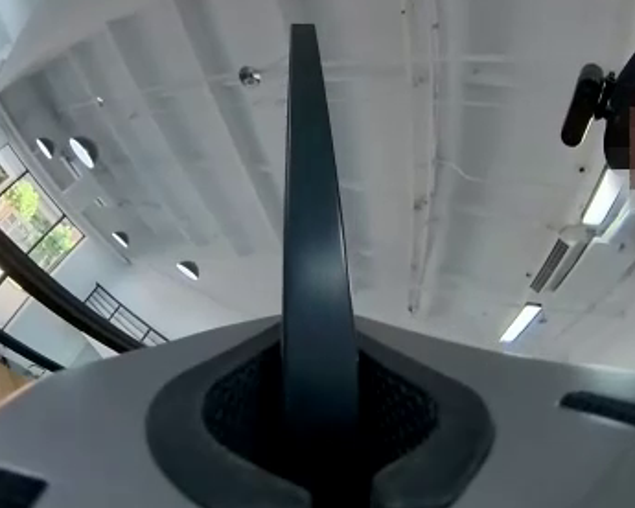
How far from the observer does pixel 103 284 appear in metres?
6.73

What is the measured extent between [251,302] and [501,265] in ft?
17.83

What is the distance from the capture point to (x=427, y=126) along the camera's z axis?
2.41 meters

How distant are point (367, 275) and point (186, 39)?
15.823 ft

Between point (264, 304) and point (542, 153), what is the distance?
618.8 cm

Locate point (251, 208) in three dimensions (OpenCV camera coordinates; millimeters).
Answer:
(-1199, -787, 4914)

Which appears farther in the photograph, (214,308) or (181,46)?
(214,308)

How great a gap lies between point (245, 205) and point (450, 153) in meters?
3.54

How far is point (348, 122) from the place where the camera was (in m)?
2.80

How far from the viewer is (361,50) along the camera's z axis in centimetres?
207.6

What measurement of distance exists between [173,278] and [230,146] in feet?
16.15

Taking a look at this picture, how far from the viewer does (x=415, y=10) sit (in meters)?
1.58

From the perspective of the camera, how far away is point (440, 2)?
147.6 centimetres

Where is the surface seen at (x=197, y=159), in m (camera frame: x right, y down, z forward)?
(-2.091, -1.573, 4.388)

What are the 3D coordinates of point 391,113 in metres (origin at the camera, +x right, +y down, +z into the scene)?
(0.759, -1.384, 2.501)

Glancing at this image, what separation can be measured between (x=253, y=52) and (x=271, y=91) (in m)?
0.50

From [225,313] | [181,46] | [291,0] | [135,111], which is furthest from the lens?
[225,313]

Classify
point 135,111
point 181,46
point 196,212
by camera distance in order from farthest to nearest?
point 196,212
point 135,111
point 181,46

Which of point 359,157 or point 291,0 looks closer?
point 291,0

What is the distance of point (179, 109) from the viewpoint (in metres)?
3.58

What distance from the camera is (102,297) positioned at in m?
6.63

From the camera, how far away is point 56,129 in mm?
4641

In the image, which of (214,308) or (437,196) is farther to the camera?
(214,308)
